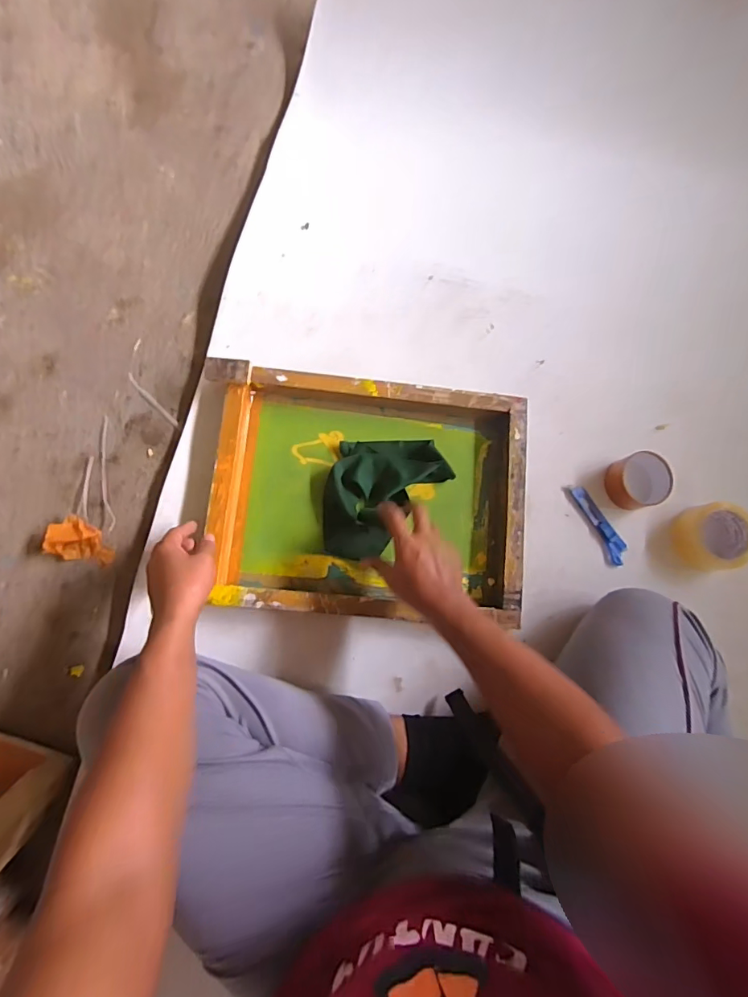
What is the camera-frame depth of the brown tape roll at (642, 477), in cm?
73.8
